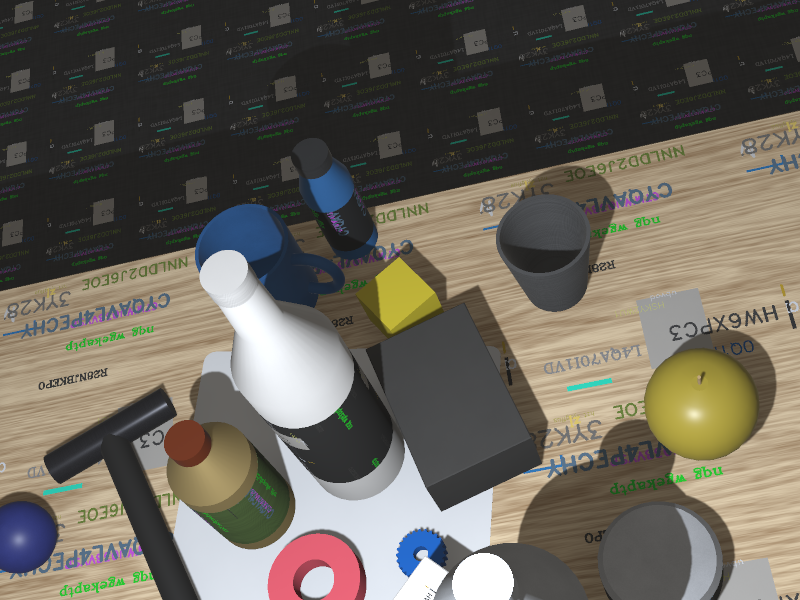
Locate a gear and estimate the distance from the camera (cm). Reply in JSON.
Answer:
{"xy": [417, 545], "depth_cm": 94.8}

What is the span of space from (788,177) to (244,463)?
0.492 meters

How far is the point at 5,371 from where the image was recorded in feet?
3.680

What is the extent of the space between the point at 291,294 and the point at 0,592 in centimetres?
33.4

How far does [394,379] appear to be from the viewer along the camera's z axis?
964 millimetres

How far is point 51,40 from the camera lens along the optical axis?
8.475ft

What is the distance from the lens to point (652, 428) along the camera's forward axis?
91.2 centimetres

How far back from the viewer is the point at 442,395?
94.8 centimetres

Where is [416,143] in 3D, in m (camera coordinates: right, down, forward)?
(0.029, -0.277, 2.248)

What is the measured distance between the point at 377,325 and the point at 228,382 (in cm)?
13.5

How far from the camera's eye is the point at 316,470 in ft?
3.069

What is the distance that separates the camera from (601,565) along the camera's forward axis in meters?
0.884

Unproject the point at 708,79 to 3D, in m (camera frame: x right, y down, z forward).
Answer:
(0.525, -0.375, 2.166)

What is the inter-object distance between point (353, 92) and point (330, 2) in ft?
0.755

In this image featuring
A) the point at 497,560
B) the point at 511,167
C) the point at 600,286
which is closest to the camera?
the point at 497,560

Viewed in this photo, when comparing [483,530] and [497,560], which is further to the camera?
[483,530]

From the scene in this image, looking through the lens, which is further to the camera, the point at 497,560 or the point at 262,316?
the point at 262,316

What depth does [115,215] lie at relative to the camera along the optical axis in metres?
2.333
